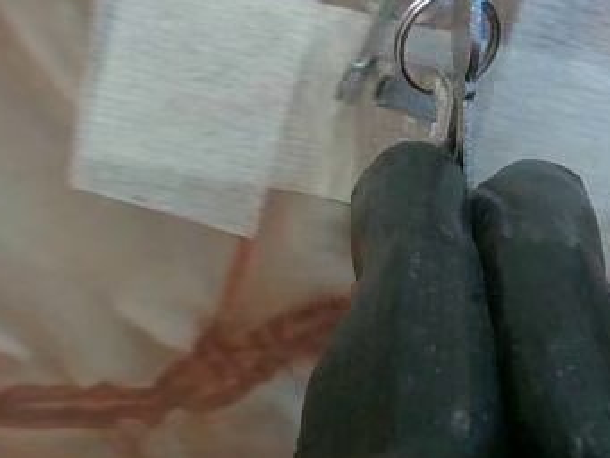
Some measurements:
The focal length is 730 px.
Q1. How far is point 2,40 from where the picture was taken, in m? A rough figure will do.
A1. 0.12m.

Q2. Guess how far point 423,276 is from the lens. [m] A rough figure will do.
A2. 0.07m.

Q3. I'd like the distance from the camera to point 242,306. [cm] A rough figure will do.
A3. 14cm.

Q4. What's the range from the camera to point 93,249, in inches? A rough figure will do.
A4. 6in.

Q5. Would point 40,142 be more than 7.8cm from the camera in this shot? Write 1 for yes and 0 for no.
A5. 1

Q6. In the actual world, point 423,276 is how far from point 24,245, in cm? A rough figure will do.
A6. 10cm.

